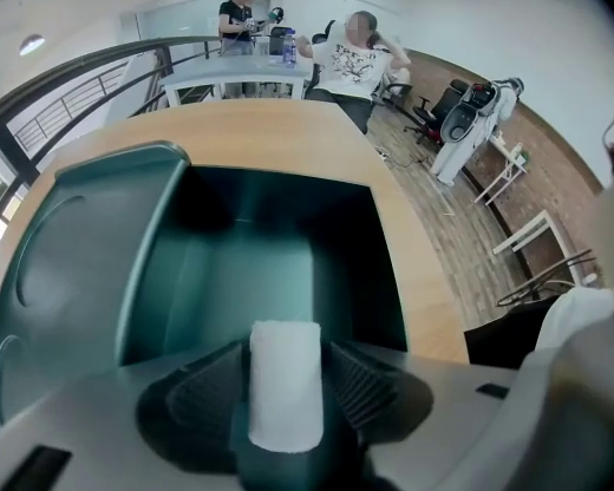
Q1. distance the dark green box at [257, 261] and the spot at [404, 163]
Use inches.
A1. approx. 89.2 inches

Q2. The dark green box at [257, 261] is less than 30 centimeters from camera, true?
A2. yep

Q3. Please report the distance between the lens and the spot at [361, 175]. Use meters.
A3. approx. 0.245 meters

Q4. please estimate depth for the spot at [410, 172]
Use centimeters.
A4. approx. 177.8 centimeters

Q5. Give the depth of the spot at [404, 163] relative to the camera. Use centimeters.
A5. approx. 185.8 centimeters

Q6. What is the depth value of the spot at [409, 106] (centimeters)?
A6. approx. 283.3 centimeters

